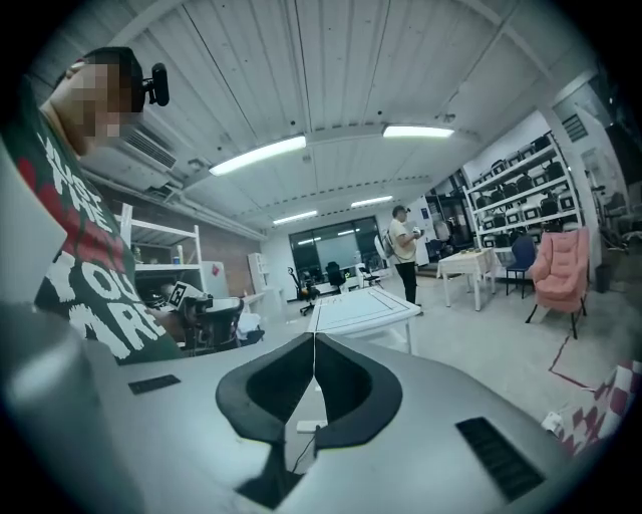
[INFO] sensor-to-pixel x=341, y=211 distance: 4.95m
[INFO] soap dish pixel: Can't see any soap dish
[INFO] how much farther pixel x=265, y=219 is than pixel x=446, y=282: 2.38m
